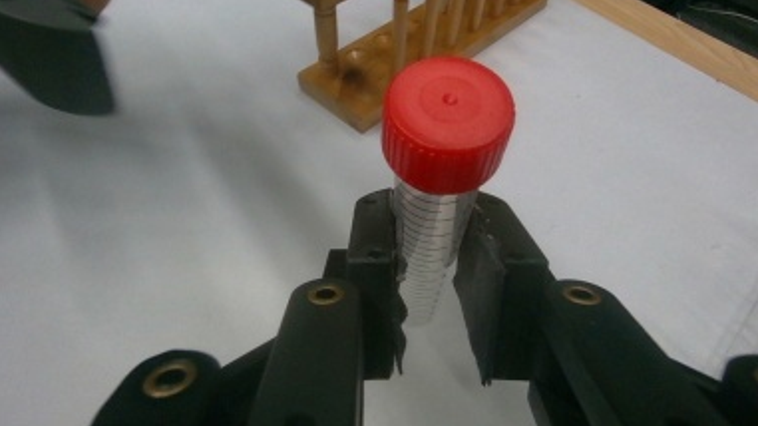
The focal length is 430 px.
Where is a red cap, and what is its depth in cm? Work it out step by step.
Pixel: (448, 124)
Edge pixels: (448, 56), (448, 194)
Apparent span = 194 - 56 = 138 px
Physical span ≈ 1.9 cm
Depth = focal length * physical span / apparent span = 430 * 1.9 / 138 = 5.9 cm
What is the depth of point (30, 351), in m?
0.200
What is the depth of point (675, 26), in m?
0.422
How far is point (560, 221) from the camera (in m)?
0.255
